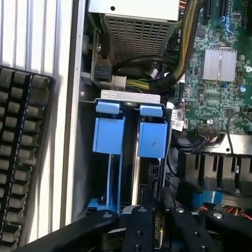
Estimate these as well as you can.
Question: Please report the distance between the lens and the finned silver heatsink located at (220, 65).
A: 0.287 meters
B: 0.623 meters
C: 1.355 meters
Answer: A: 0.287 meters

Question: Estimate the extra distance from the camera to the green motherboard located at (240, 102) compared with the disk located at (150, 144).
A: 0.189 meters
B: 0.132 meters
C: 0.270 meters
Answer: B: 0.132 meters

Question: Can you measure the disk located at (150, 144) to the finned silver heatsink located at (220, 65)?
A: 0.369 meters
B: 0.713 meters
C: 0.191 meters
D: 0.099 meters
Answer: C: 0.191 meters

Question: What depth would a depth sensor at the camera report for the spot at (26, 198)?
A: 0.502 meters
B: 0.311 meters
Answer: B: 0.311 meters

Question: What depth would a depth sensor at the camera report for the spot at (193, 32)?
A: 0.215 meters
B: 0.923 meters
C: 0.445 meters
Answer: A: 0.215 meters

